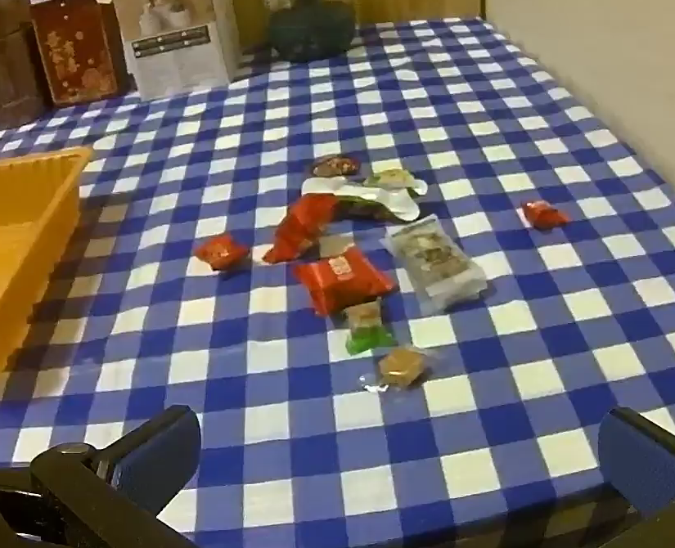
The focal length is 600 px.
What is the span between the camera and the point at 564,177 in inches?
20.79

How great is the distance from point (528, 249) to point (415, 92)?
0.328m

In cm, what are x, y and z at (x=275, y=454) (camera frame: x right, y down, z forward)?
(-3.7, 10.4, 34.2)

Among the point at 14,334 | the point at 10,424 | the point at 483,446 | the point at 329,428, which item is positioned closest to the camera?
the point at 483,446

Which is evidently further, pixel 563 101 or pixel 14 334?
pixel 563 101

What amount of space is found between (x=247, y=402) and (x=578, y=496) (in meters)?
0.204

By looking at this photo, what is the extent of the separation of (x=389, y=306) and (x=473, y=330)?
6.2cm

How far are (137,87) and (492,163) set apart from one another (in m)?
0.575

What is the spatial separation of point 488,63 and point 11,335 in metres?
0.649

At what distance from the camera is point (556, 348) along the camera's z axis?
372mm

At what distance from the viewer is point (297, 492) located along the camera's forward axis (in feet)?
1.047

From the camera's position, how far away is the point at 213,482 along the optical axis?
33.1 centimetres

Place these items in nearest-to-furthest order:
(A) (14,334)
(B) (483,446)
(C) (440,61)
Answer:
(B) (483,446) → (A) (14,334) → (C) (440,61)

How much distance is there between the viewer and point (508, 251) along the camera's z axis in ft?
1.493

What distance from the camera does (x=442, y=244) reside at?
0.440 m

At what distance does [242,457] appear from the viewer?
0.343 metres

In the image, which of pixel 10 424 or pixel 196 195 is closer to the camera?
pixel 10 424

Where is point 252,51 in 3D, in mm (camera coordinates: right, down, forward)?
(-137, -345, 903)

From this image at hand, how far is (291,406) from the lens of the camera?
37.0cm

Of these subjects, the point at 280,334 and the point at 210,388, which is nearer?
the point at 210,388

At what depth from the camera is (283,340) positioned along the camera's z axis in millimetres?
416

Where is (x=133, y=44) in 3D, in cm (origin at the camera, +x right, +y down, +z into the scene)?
(-28.3, -30.9, 76.1)

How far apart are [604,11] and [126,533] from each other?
65.0 centimetres
